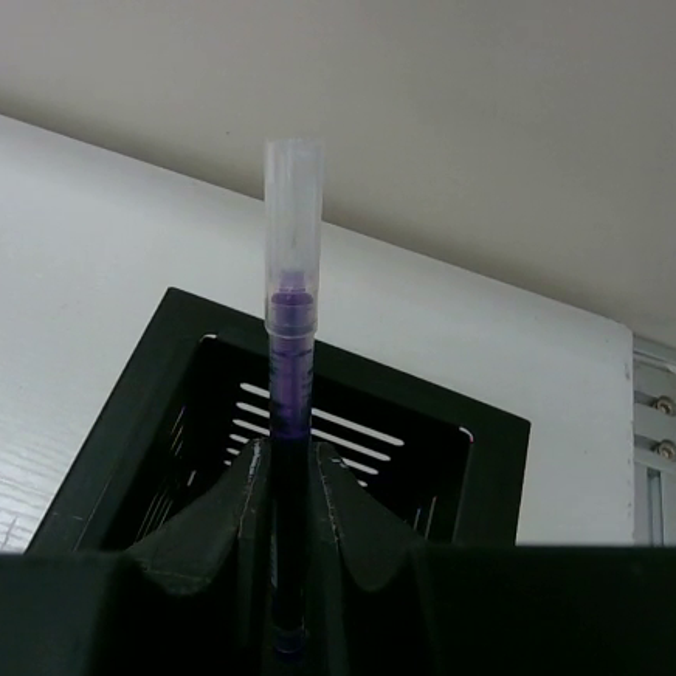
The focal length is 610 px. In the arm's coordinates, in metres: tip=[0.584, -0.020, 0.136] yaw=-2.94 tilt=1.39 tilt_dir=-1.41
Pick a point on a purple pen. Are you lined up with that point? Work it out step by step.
Purple pen: pixel (290, 312)
Where the gripper would land, going straight down: (287, 454)
Offset right in the image: about -0.005 m
Offset up in the image: about 0.022 m
Image right, in the arm's axes = (cos(yaw), sin(yaw)) = (cos(-2.94), sin(-2.94)) = (-0.980, -0.200)
Image up, in the arm's axes = (-sin(yaw), cos(yaw)) = (0.200, -0.980)
Move = offset right * image right + offset up * image up = -0.005 * (-0.980, -0.200) + 0.022 * (0.200, -0.980) = (0.009, -0.021) m
Target = tip + move = (0.584, -0.020) + (0.009, -0.021) = (0.593, -0.041) m
Length of the move = sqrt(0.009^2 + (-0.021)^2) = 0.023 m
Lined up (within 0.02 m)? 0.023 >= 0.02, so no
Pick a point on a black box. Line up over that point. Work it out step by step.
Black box: pixel (146, 394)
Where the gripper would land, going straight down: (287, 454)
Offset right in the image: about -0.036 m
Offset up in the image: about 0.014 m
Image right, in the arm's axes = (cos(yaw), sin(yaw)) = (cos(-2.94), sin(-2.94)) = (-0.980, -0.200)
Image up, in the arm's axes = (-sin(yaw), cos(yaw)) = (0.200, -0.980)
Move = offset right * image right + offset up * image up = -0.036 * (-0.980, -0.200) + 0.014 * (0.200, -0.980) = (0.038, -0.007) m
Target = tip + move = (0.584, -0.020) + (0.038, -0.007) = (0.622, -0.027) m
Length of the move = sqrt(0.038^2 + (-0.007)^2) = 0.039 m
Already lined up (within 0.02 m)? 0.039 >= 0.02, so no
